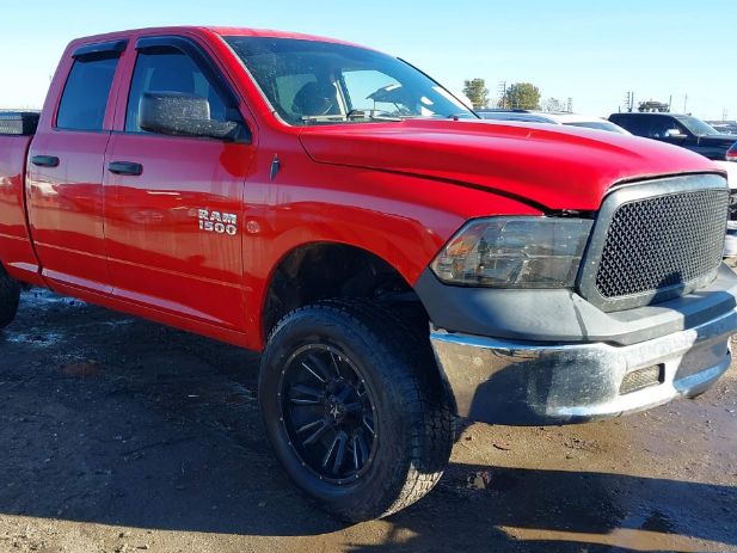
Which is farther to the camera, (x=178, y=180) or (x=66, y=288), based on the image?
(x=66, y=288)

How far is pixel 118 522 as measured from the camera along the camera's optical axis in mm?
3044

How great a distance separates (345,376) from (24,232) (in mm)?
2778

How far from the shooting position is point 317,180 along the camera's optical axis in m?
3.10

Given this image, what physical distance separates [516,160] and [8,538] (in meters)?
2.44

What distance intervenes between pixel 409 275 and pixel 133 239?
1.82 metres

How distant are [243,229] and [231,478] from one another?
3.74 feet

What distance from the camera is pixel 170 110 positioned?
130 inches

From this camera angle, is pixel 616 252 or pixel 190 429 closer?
pixel 616 252

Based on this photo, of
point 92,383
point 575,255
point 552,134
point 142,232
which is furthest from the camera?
point 92,383

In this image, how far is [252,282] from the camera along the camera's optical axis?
342 centimetres

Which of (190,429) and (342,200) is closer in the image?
(342,200)

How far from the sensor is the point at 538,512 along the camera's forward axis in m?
3.27

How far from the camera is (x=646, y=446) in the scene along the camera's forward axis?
13.1 ft

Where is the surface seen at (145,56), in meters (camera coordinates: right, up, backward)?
(-1.24, 1.22, -4.16)

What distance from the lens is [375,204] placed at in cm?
288

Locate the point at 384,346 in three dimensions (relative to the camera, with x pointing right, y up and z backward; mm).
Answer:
(57, -266, -2866)

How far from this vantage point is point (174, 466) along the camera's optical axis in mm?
3533

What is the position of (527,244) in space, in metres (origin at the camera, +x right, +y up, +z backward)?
(0.55, 0.11, -2.66)

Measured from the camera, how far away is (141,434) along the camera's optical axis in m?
3.87

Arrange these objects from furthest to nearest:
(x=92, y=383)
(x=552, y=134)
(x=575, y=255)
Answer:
1. (x=92, y=383)
2. (x=552, y=134)
3. (x=575, y=255)

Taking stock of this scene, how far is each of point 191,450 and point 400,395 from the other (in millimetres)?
1408

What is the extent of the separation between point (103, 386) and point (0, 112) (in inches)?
89.1
